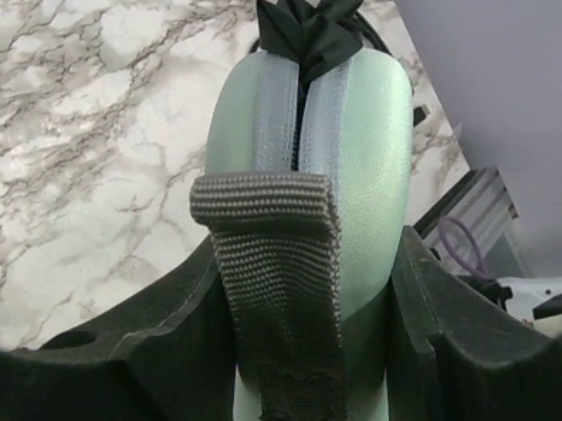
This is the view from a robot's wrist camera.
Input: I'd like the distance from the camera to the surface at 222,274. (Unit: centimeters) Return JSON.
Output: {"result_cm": 9.9}
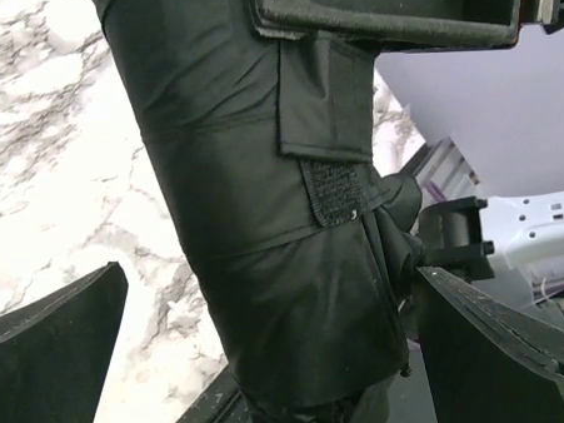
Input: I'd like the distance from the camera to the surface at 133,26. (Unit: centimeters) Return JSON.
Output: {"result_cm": 11.1}
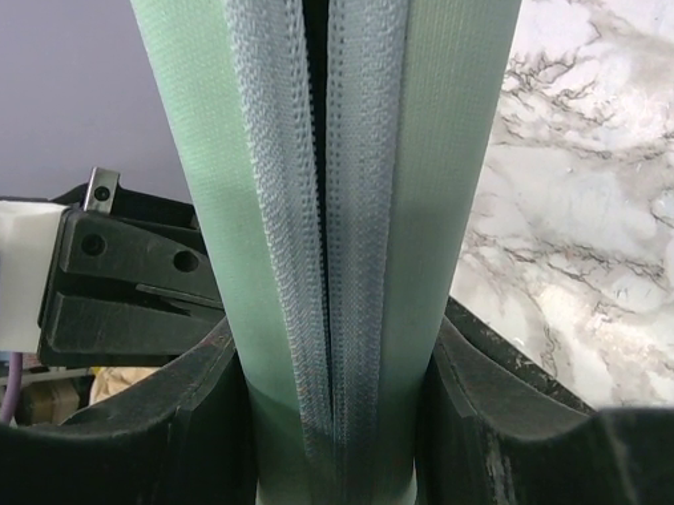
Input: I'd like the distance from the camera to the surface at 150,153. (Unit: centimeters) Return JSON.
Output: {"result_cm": 71.4}
